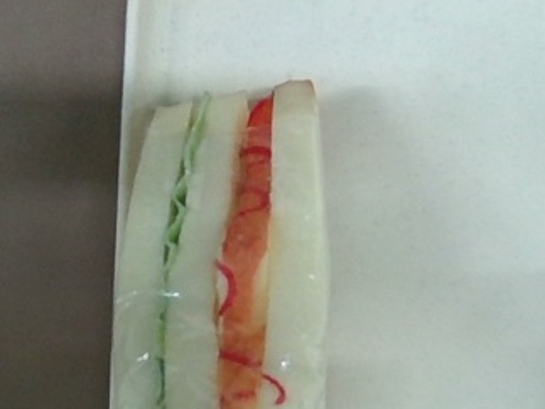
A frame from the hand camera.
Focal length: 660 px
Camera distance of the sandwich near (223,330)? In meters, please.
0.140 m
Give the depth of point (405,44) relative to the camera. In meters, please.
0.203 m
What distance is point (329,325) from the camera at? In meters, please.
0.223 m
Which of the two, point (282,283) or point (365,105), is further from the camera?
Point (365,105)
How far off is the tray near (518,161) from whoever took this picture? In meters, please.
0.209 m
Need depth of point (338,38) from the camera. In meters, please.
0.204 m
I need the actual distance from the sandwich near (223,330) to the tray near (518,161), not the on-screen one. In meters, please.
0.121 m
